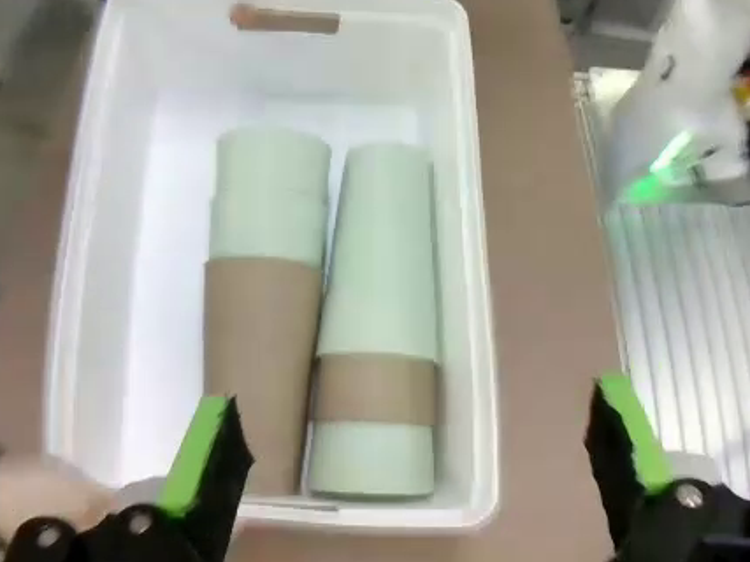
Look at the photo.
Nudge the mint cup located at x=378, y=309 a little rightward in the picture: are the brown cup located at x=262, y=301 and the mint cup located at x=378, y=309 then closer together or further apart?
further apart
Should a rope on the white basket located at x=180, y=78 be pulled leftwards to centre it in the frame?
no
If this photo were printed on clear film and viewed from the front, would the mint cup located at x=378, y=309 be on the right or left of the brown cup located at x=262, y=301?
right
